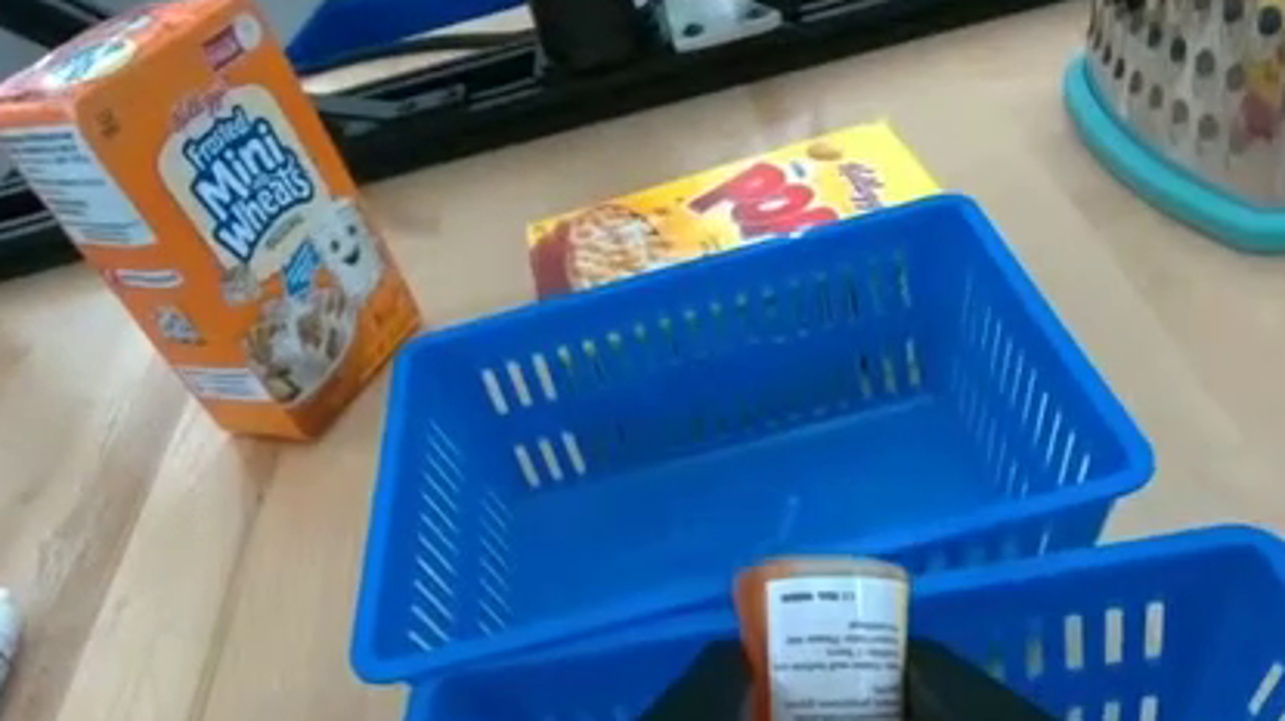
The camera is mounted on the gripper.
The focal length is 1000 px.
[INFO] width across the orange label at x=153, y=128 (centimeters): 8.0
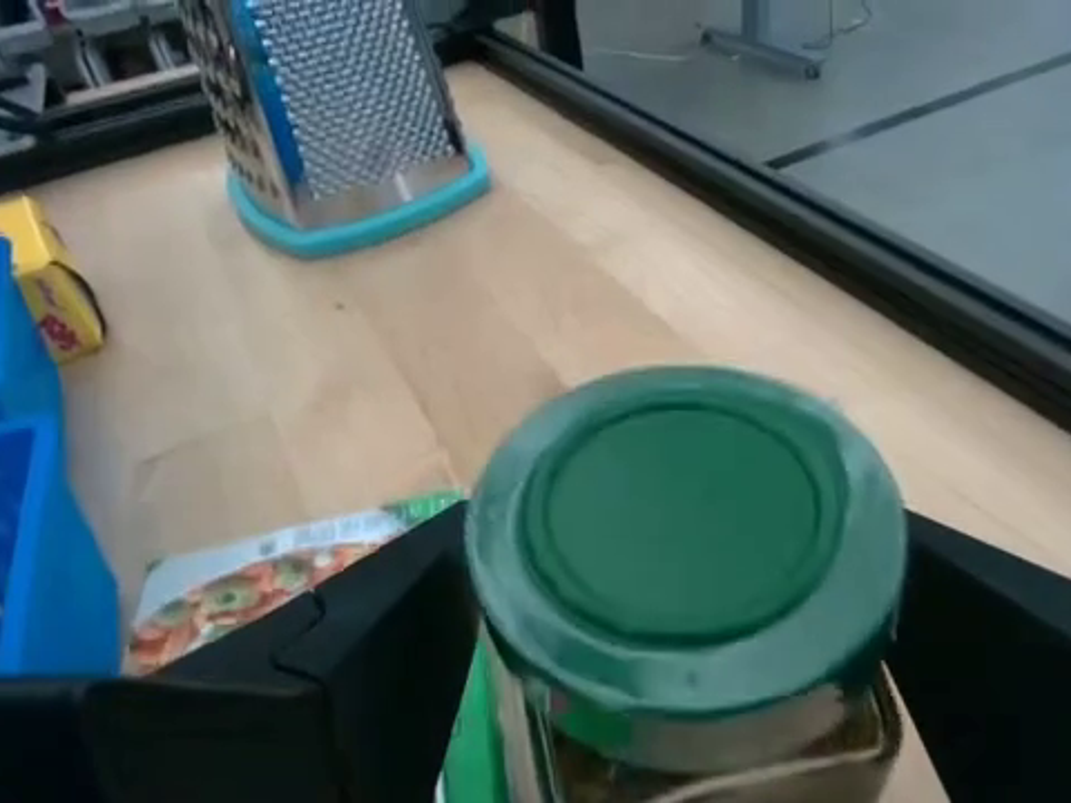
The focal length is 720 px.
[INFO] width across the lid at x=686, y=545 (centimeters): 4.3
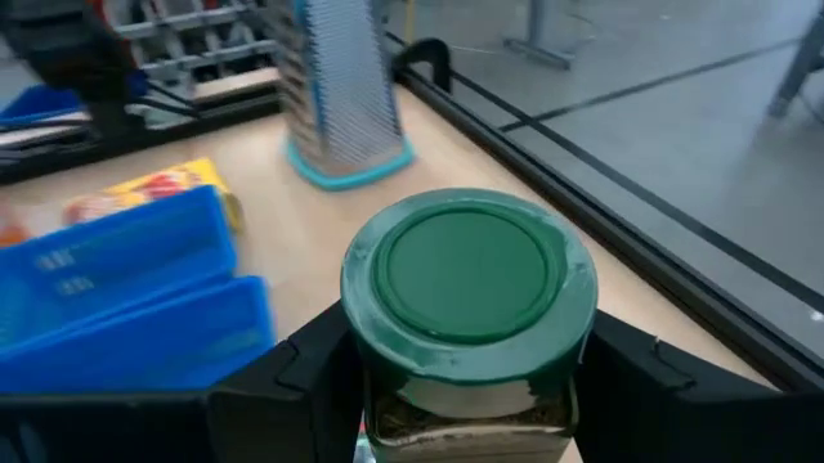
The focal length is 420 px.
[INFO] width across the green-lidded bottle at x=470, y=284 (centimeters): 3.9
